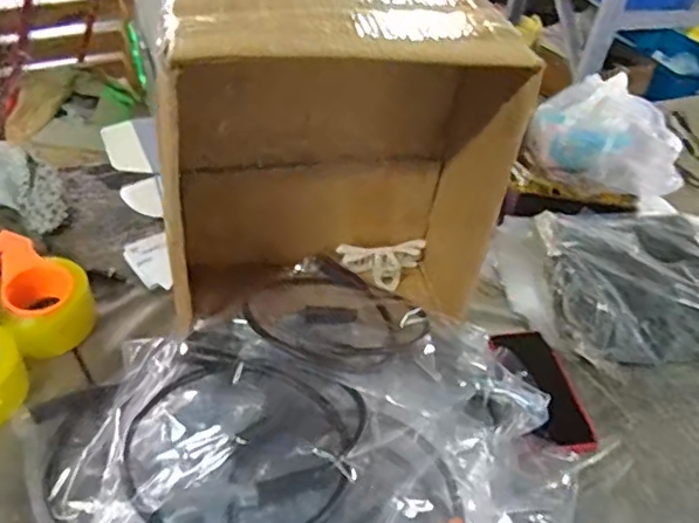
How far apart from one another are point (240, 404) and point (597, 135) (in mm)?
739

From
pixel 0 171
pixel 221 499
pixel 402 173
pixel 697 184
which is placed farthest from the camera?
pixel 697 184

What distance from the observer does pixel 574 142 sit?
1066mm

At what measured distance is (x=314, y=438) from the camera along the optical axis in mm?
603

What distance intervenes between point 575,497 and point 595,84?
2.143 ft

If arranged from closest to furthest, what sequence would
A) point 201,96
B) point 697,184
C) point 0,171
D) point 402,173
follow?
point 201,96, point 402,173, point 0,171, point 697,184

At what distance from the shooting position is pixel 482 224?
757mm

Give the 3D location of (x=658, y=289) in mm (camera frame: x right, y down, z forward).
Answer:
(405, 37, 878)

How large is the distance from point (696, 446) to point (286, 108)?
2.039ft

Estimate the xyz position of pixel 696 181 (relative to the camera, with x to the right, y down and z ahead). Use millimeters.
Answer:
(632, -146, 1221)

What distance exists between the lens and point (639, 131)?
1033 mm

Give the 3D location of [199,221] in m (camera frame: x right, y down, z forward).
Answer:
(-0.187, -0.050, 0.807)

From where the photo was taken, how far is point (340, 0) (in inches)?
23.80

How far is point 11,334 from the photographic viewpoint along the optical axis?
0.731 metres

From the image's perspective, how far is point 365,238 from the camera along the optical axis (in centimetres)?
92.1

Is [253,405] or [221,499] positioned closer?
[221,499]

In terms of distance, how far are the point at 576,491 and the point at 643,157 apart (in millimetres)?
550

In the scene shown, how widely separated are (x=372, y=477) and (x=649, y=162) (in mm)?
714

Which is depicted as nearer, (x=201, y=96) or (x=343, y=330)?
(x=201, y=96)

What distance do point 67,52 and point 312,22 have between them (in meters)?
1.932

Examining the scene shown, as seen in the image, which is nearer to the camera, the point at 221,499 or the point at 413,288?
the point at 221,499

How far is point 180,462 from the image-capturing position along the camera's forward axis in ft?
1.828

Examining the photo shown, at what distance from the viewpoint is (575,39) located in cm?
261.1
